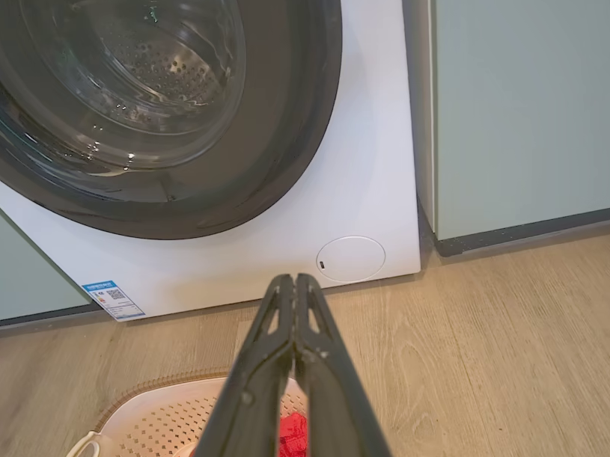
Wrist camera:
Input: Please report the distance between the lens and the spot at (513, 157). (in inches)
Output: It's roughly 20.1 inches from the lens.
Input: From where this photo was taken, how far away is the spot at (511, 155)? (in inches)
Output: Close to 20.0 inches.
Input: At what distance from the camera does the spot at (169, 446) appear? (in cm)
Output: I'd estimate 50.5 centimeters.
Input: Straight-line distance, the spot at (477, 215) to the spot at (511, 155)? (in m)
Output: 0.108 meters or so.
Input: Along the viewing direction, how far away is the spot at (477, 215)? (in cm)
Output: Roughly 58.0 centimeters.
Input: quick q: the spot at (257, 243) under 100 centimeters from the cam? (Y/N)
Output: Y.
